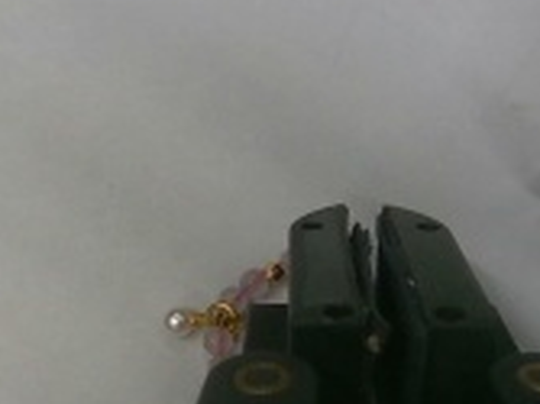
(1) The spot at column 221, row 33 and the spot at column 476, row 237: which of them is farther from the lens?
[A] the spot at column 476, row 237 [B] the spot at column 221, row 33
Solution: B
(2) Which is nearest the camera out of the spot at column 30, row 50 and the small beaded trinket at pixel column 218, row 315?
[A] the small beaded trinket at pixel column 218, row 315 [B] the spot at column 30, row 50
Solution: A
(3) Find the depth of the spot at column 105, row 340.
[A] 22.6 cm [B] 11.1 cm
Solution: B
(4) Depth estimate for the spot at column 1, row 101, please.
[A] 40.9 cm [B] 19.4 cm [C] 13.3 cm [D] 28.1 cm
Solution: C
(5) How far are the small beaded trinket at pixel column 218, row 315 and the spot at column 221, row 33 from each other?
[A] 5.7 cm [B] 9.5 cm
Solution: A
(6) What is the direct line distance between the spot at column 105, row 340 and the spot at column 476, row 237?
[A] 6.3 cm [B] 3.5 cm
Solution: A
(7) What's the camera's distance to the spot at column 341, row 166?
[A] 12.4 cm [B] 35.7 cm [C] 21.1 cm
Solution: A
